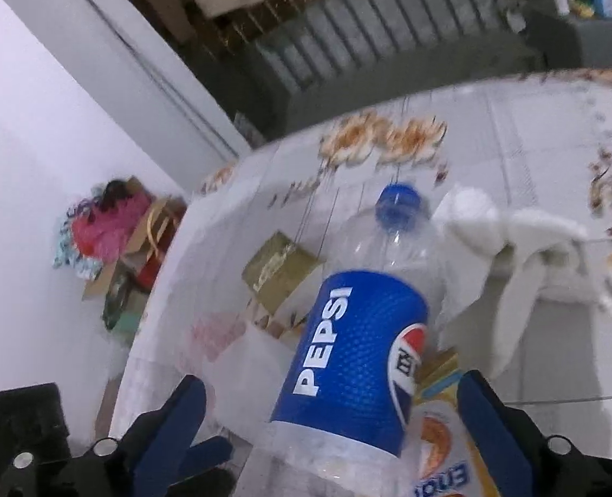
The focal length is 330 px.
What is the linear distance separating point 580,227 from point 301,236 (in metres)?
0.236

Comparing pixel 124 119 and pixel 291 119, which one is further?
pixel 291 119

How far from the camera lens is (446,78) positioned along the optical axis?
4.626ft

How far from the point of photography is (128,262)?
1.190 m

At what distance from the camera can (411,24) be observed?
1778 mm

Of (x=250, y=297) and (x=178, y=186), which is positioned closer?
(x=250, y=297)

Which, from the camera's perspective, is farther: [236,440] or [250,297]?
[250,297]

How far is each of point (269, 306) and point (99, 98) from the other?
126.8cm

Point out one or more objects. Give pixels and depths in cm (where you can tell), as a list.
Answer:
- pepsi bottle (359, 353): 12.8 cm
- desk (603, 110)
- crumpled white tissue (495, 234): 16.8 cm
- yellow snack wrapper (446, 478): 12.3 cm

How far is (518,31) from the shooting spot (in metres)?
1.404

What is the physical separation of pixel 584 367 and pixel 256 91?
269.8 centimetres

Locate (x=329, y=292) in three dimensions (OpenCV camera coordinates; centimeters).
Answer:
(1.1, 2.0, 15.6)

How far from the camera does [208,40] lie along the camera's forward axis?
194.7 centimetres

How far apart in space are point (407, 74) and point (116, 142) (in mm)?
1523

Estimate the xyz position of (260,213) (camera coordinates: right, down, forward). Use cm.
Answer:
(-5.3, -4.1, 39.0)

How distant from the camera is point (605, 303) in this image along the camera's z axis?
5.00 inches

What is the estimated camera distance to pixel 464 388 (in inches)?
3.67

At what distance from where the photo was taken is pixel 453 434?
0.136 metres
